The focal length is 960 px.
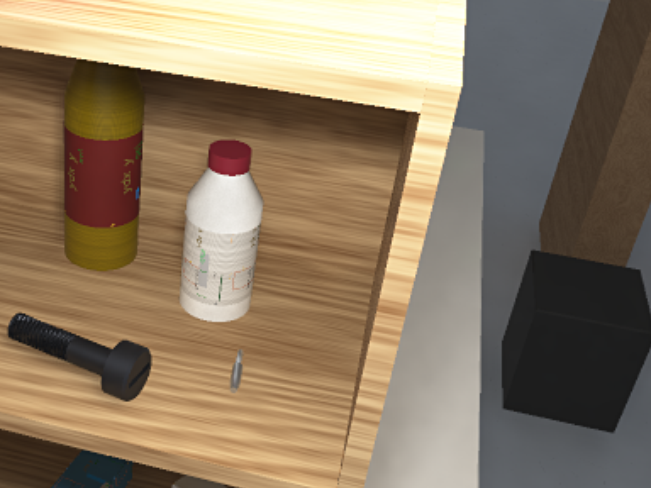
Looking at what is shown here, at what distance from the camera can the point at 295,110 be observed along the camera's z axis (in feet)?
2.41

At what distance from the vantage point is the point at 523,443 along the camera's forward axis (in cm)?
219.3

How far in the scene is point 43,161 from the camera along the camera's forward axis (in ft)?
2.58

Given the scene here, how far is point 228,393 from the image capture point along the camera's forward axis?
25.34 inches

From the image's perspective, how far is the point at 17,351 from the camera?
0.64 meters

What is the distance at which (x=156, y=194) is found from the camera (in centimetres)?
78.7
